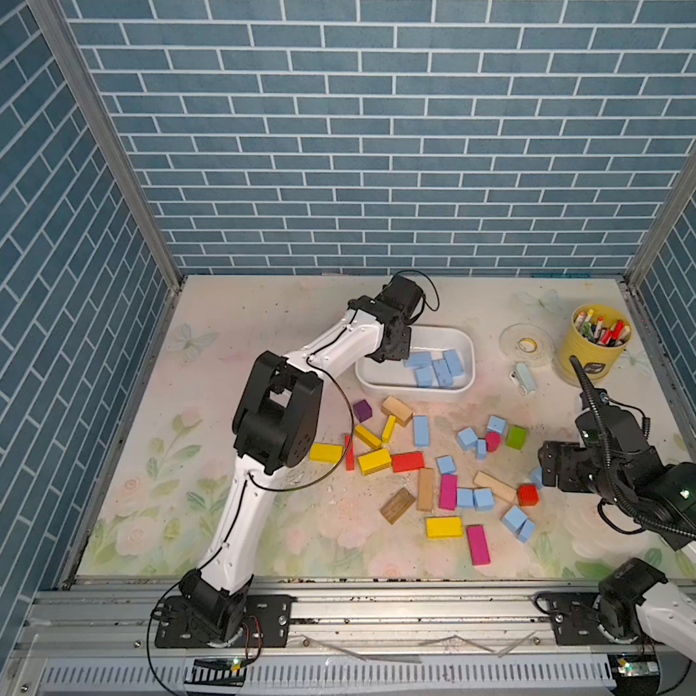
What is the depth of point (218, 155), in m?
1.009
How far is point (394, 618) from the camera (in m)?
0.768
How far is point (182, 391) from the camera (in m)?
1.040
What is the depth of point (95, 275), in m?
0.940
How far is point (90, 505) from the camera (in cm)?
91.9
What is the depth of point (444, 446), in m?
0.946
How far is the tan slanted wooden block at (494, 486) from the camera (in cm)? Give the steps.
Edge pixels: (473, 475), (516, 496)
Actual span ≈ 8.4 cm
Span in pixels = sqrt((516 - 473)^2 + (496 - 475)^2) = 48 px
Focal length ≈ 480 px
Depth = focal length * actual span / span in pixels = 480 * 8.4 / 48 = 84.0 cm
